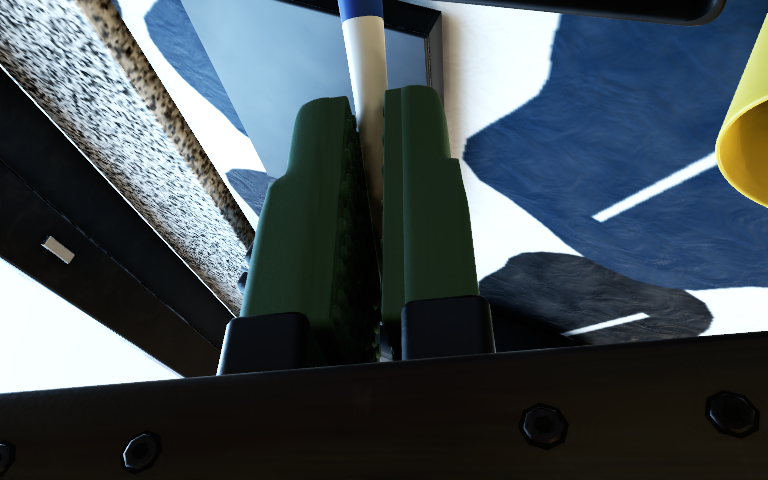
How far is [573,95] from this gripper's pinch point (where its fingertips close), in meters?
0.280

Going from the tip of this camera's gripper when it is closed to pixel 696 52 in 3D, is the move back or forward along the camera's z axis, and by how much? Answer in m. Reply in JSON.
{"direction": "forward", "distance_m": 0.181}

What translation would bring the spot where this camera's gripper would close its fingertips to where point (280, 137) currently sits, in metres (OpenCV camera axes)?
(-0.091, -0.074, 0.409)

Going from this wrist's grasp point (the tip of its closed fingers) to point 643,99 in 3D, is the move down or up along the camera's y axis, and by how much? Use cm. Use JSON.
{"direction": "up", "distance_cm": 6.5}

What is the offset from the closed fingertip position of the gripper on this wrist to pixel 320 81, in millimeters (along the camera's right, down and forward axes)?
(-45, -97, 307)

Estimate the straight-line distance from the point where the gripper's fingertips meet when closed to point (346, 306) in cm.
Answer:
4.5

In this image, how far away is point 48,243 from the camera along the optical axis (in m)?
0.810

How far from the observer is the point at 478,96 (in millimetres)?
414

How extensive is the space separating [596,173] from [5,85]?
66.1cm

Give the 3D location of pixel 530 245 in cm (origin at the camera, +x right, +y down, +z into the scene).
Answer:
(13.4, 0.5, 56.1)

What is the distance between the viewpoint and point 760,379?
60 millimetres

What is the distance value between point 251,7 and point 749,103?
1.000ft

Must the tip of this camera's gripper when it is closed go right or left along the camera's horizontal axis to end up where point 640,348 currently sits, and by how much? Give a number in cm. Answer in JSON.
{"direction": "right", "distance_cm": 2.7}

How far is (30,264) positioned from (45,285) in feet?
0.155

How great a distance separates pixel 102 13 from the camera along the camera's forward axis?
52.5 centimetres

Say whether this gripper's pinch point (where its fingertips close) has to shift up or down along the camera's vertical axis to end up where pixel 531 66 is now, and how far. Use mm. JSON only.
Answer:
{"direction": "up", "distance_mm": 88}

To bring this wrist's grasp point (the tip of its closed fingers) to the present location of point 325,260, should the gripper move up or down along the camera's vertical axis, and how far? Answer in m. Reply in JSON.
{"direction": "down", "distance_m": 0.019}

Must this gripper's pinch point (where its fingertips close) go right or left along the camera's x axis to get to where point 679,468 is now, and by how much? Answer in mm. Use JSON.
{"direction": "right", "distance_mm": 28}

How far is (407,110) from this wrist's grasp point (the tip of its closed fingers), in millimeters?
23

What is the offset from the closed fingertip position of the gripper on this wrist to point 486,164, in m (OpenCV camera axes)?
(0.081, -0.043, 0.348)
